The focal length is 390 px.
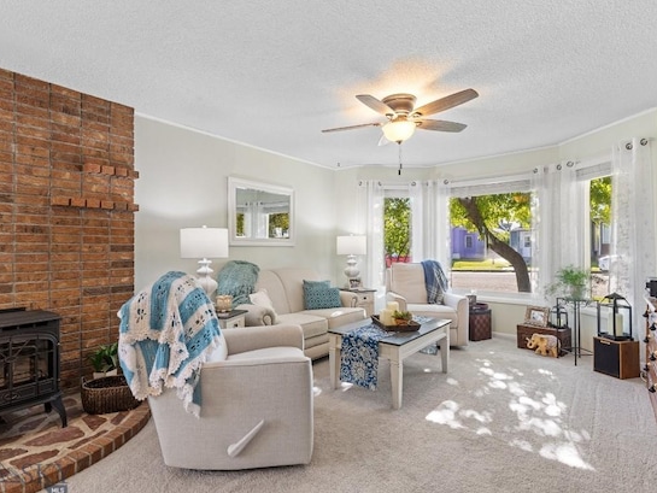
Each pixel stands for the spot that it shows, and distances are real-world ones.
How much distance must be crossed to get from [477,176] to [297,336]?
3.91 metres

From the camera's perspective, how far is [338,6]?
2035 millimetres

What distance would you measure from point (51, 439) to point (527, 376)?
3.77m

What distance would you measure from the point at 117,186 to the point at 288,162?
2.45 meters

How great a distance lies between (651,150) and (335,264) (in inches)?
152

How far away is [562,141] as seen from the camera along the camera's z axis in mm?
4835

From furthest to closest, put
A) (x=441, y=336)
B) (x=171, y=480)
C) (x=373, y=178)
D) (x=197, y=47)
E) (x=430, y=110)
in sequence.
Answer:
(x=373, y=178) > (x=441, y=336) > (x=430, y=110) > (x=197, y=47) > (x=171, y=480)

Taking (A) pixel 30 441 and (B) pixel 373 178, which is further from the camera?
(B) pixel 373 178

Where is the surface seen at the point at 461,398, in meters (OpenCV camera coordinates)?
(1.04, 1.20, 3.15)

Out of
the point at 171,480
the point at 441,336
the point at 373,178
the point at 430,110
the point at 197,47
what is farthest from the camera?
the point at 373,178

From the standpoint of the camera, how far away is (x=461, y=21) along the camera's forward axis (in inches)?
86.1

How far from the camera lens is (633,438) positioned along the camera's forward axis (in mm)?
2523

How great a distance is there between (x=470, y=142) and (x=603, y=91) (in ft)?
5.17

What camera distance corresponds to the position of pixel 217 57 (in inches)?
100

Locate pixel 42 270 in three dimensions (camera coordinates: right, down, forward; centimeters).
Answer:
(-215, 18, 286)

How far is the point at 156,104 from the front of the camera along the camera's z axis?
337 cm

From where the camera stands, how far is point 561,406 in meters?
3.01

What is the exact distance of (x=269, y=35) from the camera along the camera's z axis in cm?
230

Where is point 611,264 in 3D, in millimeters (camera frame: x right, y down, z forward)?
(2894, 186, 4167)

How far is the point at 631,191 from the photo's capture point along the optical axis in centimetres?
390

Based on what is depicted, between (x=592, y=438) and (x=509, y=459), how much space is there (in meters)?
0.68

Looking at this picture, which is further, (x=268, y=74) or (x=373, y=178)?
(x=373, y=178)

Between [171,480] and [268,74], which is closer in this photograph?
[171,480]
